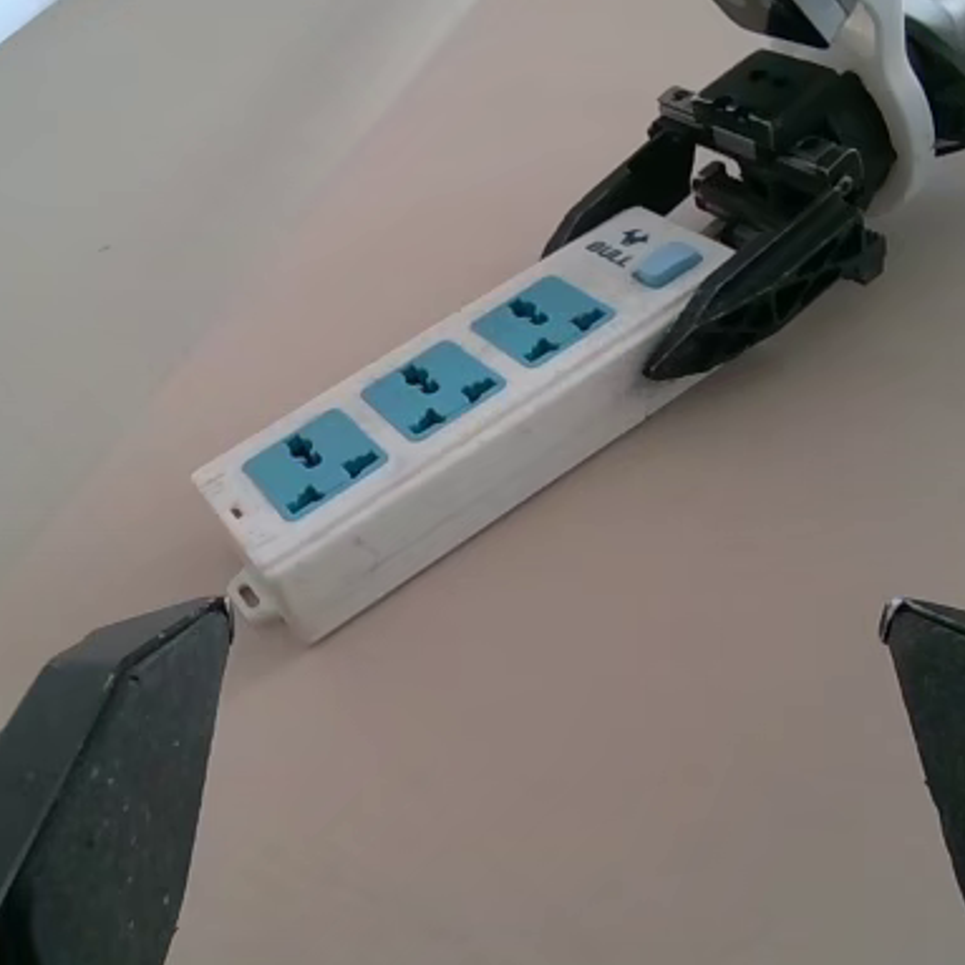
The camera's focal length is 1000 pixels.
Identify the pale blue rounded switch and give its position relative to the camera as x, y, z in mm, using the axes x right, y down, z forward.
(67, -93, 308)
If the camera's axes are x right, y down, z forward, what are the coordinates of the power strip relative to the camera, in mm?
(-10, -31, 283)
